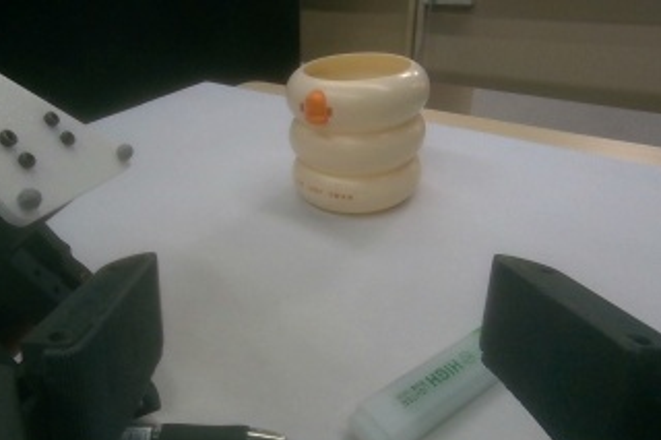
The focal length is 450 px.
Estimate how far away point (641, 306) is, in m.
0.241
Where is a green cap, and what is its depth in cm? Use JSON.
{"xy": [420, 397], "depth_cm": 18.9}
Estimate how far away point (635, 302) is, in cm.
24.4
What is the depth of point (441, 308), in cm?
25.4
